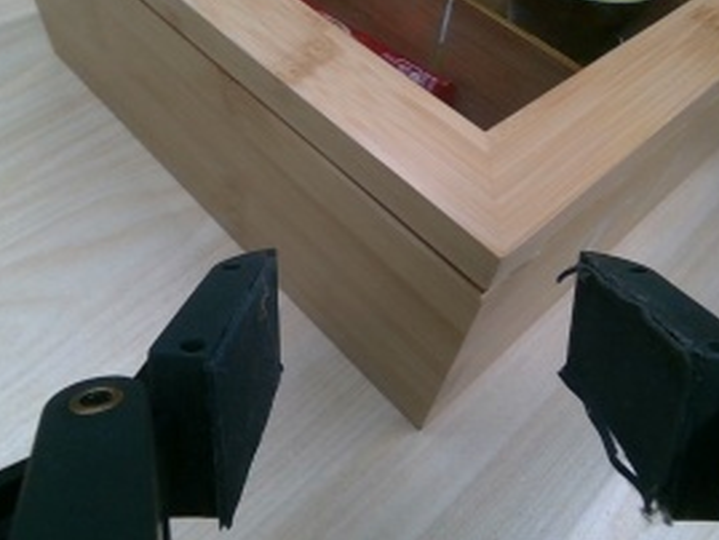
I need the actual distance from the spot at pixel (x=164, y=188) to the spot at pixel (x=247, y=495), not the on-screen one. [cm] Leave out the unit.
11.8
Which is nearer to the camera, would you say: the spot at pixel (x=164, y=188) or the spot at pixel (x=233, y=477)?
spot at pixel (x=233, y=477)
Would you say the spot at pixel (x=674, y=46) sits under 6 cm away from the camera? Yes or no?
no
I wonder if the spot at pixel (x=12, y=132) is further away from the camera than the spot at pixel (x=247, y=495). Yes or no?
yes
